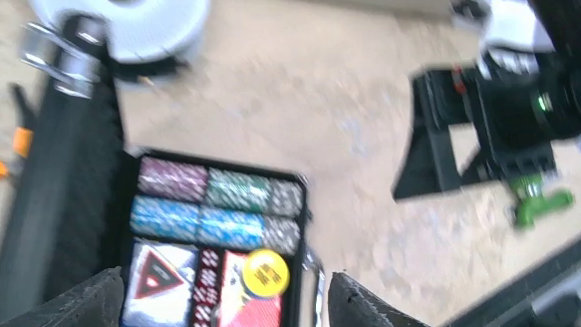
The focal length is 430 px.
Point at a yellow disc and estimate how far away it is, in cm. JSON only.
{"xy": [264, 270], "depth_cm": 46.1}
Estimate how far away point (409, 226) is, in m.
0.560
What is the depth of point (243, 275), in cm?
45.6
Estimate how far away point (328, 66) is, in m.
0.601
